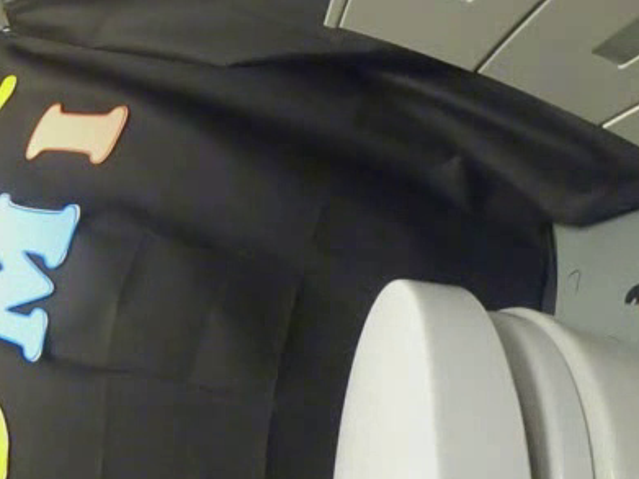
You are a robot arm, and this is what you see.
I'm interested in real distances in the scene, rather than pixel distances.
**Question:** What's the spatial distance between the point at (335, 386) and the point at (294, 53)?
**Answer:** 698 millimeters

**Question:** Can you measure the point at (412, 4) to the point at (344, 84)?
**Answer:** 803 millimeters

**Question:** Tell me how far into the scene the point at (335, 386) sits, measured from the camera.
**Answer:** 921 millimeters

